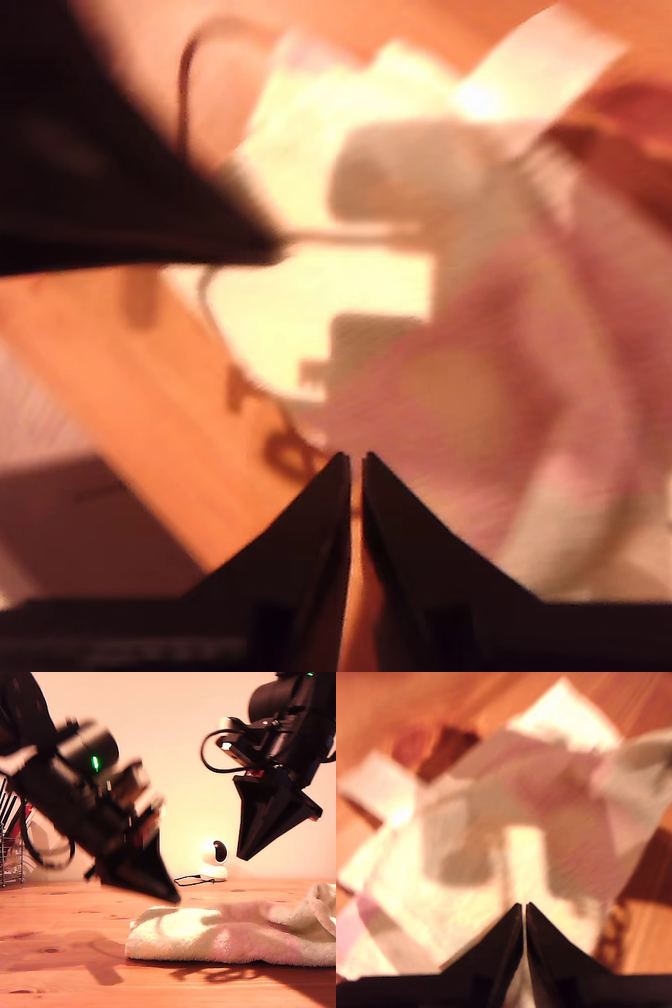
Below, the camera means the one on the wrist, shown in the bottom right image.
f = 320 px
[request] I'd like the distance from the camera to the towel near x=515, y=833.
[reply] roughly 18.9 cm
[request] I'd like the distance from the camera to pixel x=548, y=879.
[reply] roughly 18.8 cm
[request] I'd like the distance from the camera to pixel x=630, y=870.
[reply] roughly 22.6 cm
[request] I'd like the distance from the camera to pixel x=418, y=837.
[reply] roughly 17.1 cm
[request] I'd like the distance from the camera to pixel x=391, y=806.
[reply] roughly 18.0 cm
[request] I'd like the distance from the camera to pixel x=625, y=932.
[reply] roughly 20.6 cm
